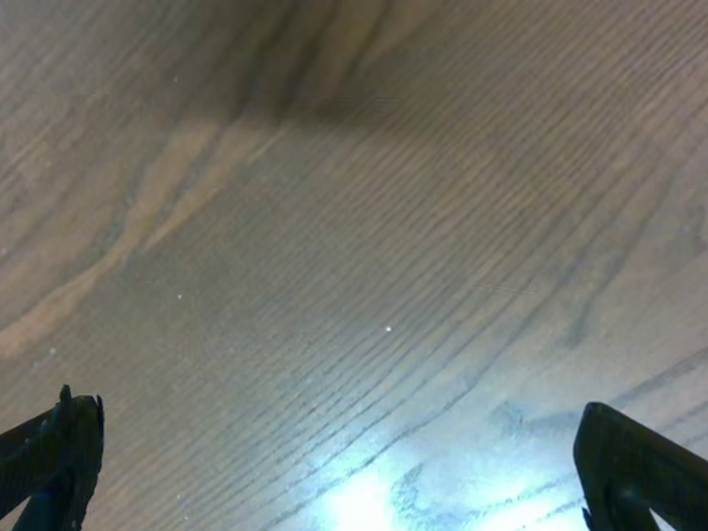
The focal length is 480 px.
- Find the distance between the spot at [173, 191] and the camera.
- Around 25.3 centimeters
- Depth to the spot at [528, 273], please.
- Around 24.7 centimeters
- Distance of the spot at [257, 111] from the lens?
- Around 24.9 centimeters
